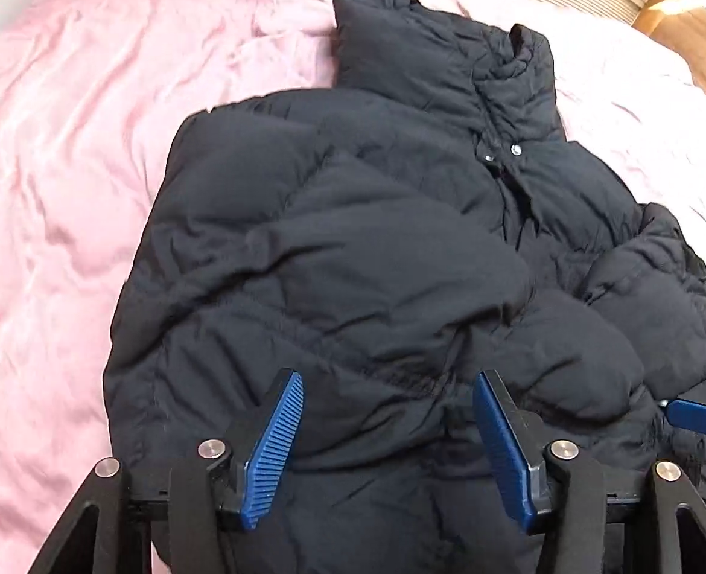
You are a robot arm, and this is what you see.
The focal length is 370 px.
Can you estimate how far the spot at (417, 1) is from the black puffer jacket at (379, 230)?
(A) 36.6 cm
(B) 68.1 cm
Answer: (A) 36.6 cm
Can you estimate how far the spot at (542, 358) is from the spot at (624, 357)?
(A) 17.6 cm
(B) 9.6 cm
(C) 5.3 cm
Answer: (C) 5.3 cm
Can you estimate how far the spot at (579, 400) is from the spot at (495, 214)?
(A) 16.4 cm
(B) 9.3 cm
Answer: (A) 16.4 cm
Can you estimate how far the spot at (654, 22) is from the spot at (338, 297)?
(A) 81.7 cm
(B) 179.1 cm
Answer: (B) 179.1 cm
Depth of the black puffer jacket at (379, 230) from the viewer?
(A) 11.5 cm
(B) 8.0 cm
(C) 24.0 cm
(D) 16.6 cm
Answer: (D) 16.6 cm
Can you tell how far the spot at (654, 22) is from the camera?
(A) 84.7 cm
(B) 45.3 cm
(C) 12.9 cm
(D) 24.2 cm
Answer: (A) 84.7 cm
